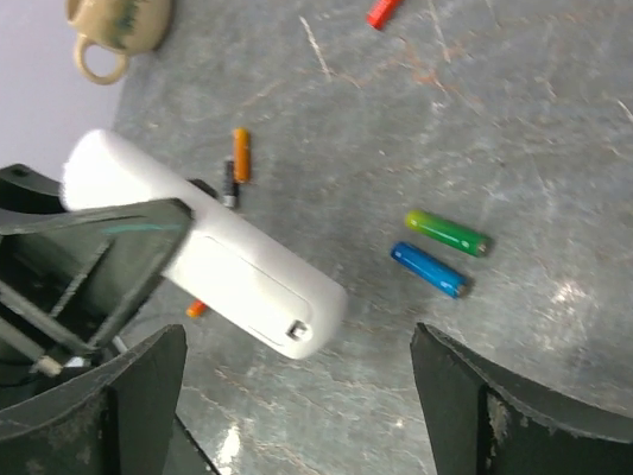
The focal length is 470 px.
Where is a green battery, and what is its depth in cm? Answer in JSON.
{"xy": [451, 234], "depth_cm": 21.5}
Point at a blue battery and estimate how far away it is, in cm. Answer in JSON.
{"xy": [409, 255], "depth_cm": 23.2}
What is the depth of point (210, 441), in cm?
35.8
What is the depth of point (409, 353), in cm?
23.7
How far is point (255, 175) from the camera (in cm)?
35.3
